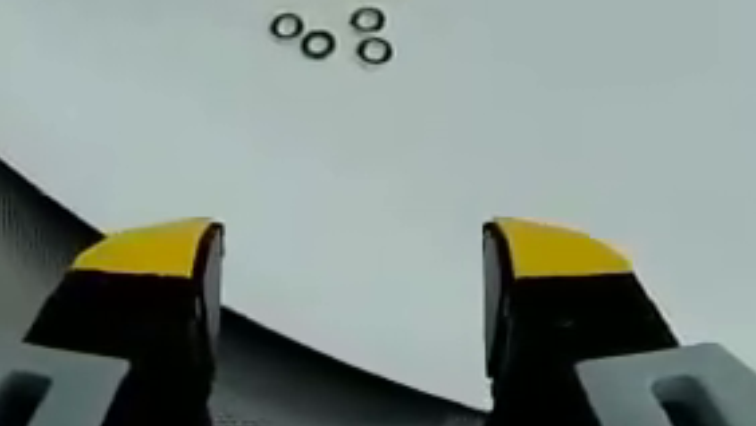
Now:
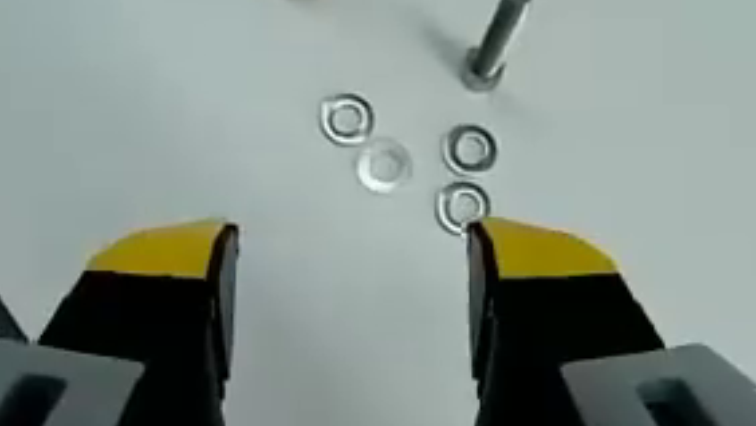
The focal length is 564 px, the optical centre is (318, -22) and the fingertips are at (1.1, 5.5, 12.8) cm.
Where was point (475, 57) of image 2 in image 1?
out of view
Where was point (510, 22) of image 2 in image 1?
out of view
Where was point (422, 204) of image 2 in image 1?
[346, 60]
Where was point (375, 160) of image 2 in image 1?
[309, 44]
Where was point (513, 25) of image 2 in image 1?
out of view
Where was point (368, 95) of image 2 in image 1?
[294, 10]
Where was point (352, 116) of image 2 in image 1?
[287, 24]
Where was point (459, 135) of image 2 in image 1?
[358, 15]
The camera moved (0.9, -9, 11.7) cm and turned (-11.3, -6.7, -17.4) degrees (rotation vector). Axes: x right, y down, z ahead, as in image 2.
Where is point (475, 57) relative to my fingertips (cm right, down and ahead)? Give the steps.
Match in image 1: out of view, so can't triangulate
Depth ≈ 21.1 cm
Right of the camera ≈ 6.1 cm
Down from the camera ≈ 3.1 cm
From the fingertips = (right, down, depth) − fingertips = (6.1, 3.1, 21.1) − (1.1, 5.5, 12.8) = (5.0, -2.4, 8.3) cm
Would the fingertips close on that exact spot? no
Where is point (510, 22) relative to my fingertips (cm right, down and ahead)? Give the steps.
Match in image 1: out of view, so can't triangulate
Depth ≈ 17.6 cm
Right of the camera ≈ 6.3 cm
Down from the camera ≈ 1.4 cm
From the fingertips = (right, down, depth) − fingertips = (6.3, 1.4, 17.6) − (1.1, 5.5, 12.8) = (5.2, -4.1, 4.8) cm
Would the fingertips close on that exact spot? no
